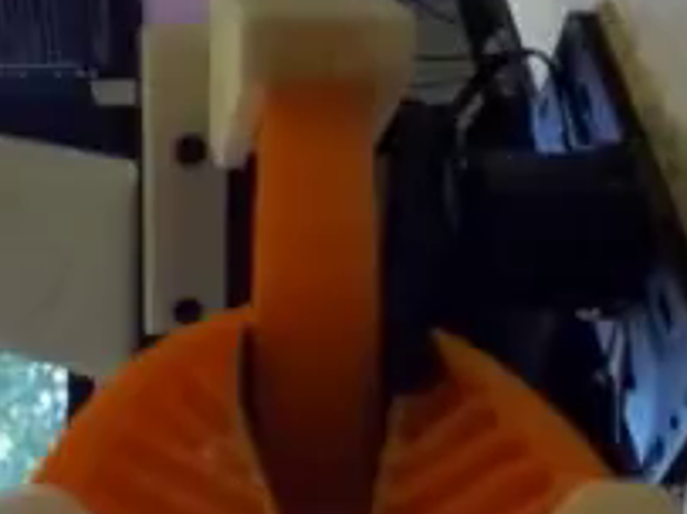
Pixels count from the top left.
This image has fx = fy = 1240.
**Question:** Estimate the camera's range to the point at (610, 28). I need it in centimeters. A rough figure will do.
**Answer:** About 53 cm.

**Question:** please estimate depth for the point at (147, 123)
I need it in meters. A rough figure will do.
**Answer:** About 0.29 m.

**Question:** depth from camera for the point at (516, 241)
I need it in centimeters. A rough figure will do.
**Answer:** About 47 cm.

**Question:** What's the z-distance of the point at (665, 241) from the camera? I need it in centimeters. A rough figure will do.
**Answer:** About 45 cm.

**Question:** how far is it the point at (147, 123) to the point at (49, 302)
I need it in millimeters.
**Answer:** About 60 mm.

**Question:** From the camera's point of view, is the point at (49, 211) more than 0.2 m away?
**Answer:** Yes.

